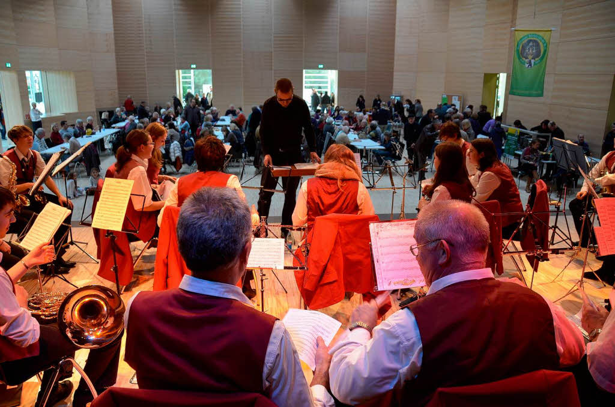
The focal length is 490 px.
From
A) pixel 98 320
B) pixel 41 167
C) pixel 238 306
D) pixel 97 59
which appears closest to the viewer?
pixel 238 306

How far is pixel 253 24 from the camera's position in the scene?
62.0 ft

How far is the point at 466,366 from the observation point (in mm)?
1515

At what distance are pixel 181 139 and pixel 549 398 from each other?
393 inches

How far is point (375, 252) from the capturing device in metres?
2.69

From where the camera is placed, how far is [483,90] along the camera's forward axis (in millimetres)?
16938

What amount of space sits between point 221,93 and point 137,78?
3383 mm

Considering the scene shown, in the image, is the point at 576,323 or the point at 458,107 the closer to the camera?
the point at 576,323

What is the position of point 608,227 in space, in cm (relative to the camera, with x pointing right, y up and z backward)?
(220, -18, -361)

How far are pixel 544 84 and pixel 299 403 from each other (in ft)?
41.7

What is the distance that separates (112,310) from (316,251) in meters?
1.43

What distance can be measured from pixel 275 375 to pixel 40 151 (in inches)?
369

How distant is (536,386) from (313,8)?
1946 centimetres

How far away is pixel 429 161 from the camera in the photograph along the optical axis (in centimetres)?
1096

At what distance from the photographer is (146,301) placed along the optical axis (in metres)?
1.49

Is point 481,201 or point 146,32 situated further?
point 146,32

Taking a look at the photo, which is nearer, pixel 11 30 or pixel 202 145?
pixel 202 145

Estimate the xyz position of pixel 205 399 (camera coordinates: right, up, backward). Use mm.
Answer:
(-278, -536, -1349)

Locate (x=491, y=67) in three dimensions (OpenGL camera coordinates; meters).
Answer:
(5.92, 4.37, -15.86)

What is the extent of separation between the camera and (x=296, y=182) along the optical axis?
18.7ft

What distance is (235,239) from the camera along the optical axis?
150 centimetres

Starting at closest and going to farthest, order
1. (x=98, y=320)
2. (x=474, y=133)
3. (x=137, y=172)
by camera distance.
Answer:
(x=98, y=320), (x=137, y=172), (x=474, y=133)

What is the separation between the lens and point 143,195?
13.9 ft
